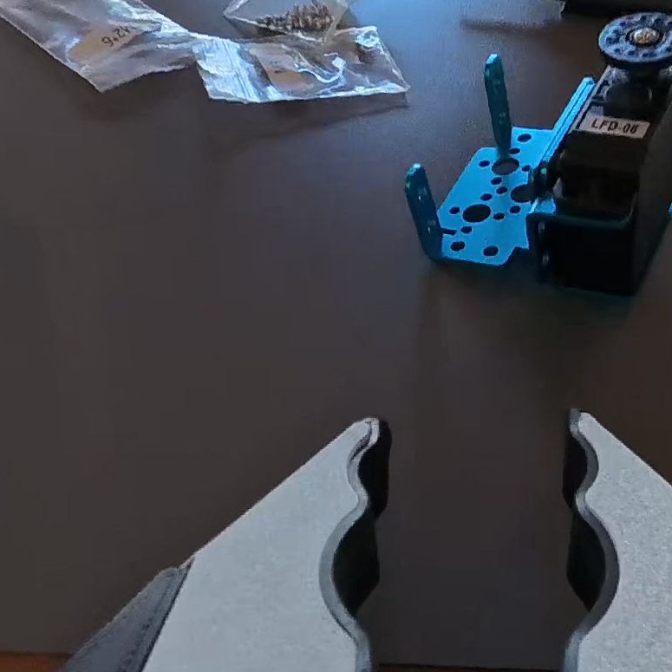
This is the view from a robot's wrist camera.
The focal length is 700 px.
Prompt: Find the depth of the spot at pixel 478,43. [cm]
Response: 27.3 cm

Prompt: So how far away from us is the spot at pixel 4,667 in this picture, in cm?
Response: 13.9 cm

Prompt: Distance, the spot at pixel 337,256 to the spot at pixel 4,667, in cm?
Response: 12.5 cm

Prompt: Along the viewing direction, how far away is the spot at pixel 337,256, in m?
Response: 0.204 m

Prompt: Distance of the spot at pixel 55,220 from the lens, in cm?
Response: 21.4 cm

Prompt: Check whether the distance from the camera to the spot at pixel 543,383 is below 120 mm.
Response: No

